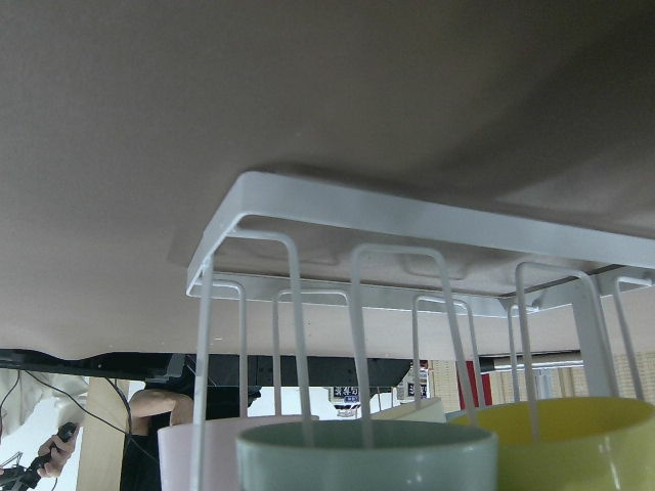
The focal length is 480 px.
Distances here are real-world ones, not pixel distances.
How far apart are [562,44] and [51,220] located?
0.605ft

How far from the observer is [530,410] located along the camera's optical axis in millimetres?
198

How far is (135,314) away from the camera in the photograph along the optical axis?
388 mm

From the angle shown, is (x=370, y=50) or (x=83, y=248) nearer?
(x=370, y=50)

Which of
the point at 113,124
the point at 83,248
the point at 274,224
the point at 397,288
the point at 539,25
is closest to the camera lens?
the point at 539,25

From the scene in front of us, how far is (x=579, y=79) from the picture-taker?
109mm

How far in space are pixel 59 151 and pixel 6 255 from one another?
0.125 meters

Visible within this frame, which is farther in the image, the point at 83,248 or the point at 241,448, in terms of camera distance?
the point at 83,248

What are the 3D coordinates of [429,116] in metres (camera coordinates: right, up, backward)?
(0.026, 0.034, -0.123)

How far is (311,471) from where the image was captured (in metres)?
0.109

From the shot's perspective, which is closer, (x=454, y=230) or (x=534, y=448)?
(x=534, y=448)

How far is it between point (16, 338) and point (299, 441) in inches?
18.70

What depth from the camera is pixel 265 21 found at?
0.091 m

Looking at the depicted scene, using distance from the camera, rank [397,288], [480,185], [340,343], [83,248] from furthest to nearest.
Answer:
[340,343] > [397,288] > [83,248] > [480,185]

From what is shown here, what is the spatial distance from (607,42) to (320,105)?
63 mm

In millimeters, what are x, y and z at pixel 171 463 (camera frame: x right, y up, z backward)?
(-67, -93, -204)

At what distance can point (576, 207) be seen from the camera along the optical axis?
18.3cm

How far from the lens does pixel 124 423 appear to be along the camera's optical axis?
117.7 cm

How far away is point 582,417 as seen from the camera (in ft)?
0.622

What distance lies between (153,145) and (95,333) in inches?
16.57

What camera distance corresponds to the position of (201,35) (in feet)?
0.310

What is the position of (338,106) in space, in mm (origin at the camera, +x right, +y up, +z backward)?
(3, 35, -118)

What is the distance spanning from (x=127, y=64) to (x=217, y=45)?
21 millimetres
